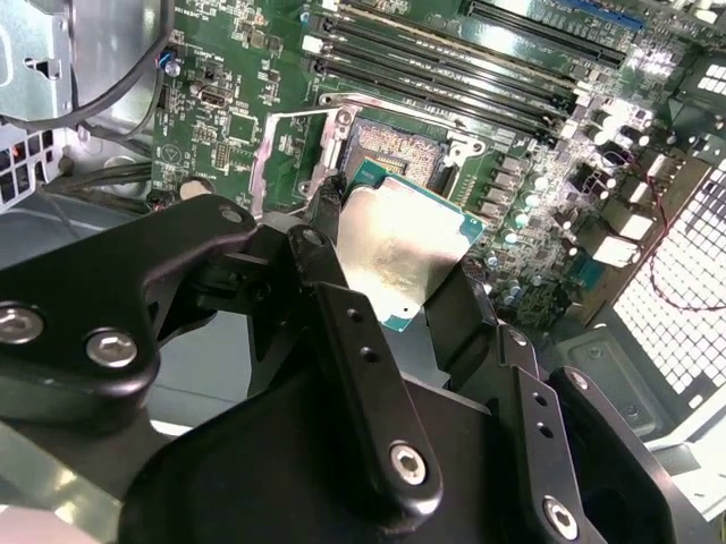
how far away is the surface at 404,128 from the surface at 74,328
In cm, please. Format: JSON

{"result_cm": 23.2}

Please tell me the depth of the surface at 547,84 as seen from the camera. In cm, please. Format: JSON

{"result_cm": 25.0}

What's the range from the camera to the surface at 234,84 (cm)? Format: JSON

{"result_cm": 25.5}

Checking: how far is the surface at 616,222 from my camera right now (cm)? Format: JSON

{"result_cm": 27.8}

